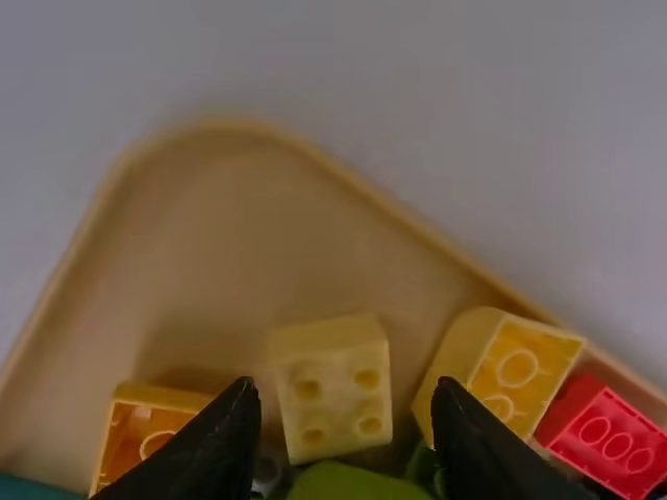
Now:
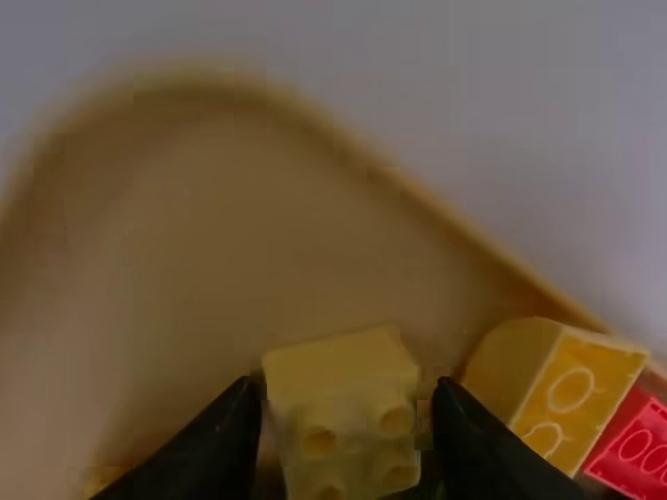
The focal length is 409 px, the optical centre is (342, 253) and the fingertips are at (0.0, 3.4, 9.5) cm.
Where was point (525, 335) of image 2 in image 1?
[478, 321]
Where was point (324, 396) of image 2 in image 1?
[312, 357]
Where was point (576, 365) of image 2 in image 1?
[520, 347]
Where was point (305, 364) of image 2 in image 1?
[301, 334]
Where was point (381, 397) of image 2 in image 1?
[359, 363]
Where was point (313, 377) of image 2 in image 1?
[305, 343]
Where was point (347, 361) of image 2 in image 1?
[332, 334]
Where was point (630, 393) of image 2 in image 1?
[572, 376]
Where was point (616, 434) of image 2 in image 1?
[572, 417]
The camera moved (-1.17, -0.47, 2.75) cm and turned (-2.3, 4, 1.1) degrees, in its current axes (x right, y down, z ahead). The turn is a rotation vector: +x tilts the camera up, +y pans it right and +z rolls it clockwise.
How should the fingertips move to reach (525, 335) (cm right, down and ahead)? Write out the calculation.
In image 1: (478, 321)
Lens distortion: small
Corrected for the turn = (478, 321) rotated by (2.3, -4, -1.1) degrees = (447, 301)
Disparity in x = 447 - 525 = -78 px
Pixels from centre = 447 - 342 = 105 px
Depth = (focal length × move right - pixels from centre × move ahead) / disparity = (409 × (-1.17) - 105 × 2.75) / (-78) = (-478.53 - 288.75) / (-78) = -767.28 / (-78) = 9.8 cm
Right of the camera = (x - centre x) × depth / focal length = (525 - 342) × 9.8 / 409 = 4.4 cm
Down from the camera = (y - centre y) × depth / focal length = (335 - 253) × 9.8 / 409 = 2.0 cm
Offset = (right, down, depth) - fingertips = (4.4, 2.0, 9.8) - (0.0, 3.4, 9.5) = (4.4, -1.4, 0.3) cm
Between the fingers? maybe
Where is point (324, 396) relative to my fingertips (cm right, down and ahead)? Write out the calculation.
In image 1: (312, 357)
Lens distortion: small
Corrected for the turn = (312, 357) rotated by (2.3, -4, -1.1) degrees = (285, 341)
Disparity in y = 341 - 396 = -55 px
Pixels from centre = 341 - 253 = 88 px
Depth = (focal length × move down - pixels from centre × move ahead) / disparity = (409 × (-0.47) - 88 × 2.75) / (-55) = (-192.23 - 242) / (-55) = -434.23 / (-55) = 7.9 cm
Right of the camera = (x - centre x) × depth / focal length = (324 - 342) × 7.9 / 409 = -0.3 cm
Down from the camera = (y - centre y) × depth / focal length = (396 - 253) × 7.9 / 409 = 2.8 cm
Offset = (right, down, depth) - fingertips = (-0.3, 2.8, 7.9) - (0.0, 3.4, 9.5) = (-0.3, -0.6, -1.6) cm
Between the fingers? maybe
